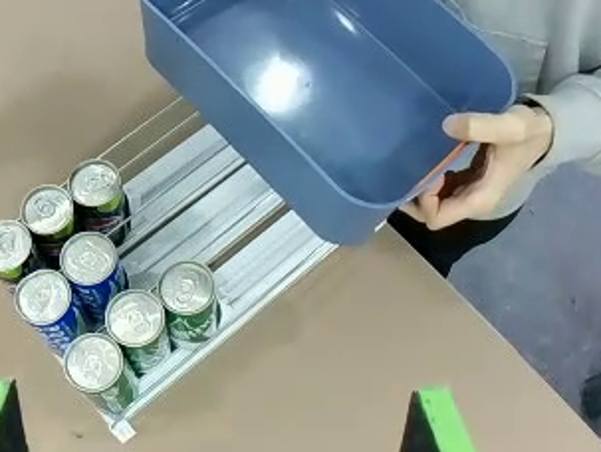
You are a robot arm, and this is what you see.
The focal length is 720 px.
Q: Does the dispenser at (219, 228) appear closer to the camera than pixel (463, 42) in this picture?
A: No.
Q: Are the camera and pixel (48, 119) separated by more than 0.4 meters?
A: Yes.
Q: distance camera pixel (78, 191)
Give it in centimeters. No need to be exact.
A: Approximately 66 centimeters.
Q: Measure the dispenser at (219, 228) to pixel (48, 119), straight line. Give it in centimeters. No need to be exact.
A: Approximately 26 centimeters.
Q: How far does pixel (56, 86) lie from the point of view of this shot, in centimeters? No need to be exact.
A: Approximately 85 centimeters.
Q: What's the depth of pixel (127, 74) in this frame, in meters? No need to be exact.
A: Approximately 0.86 meters.
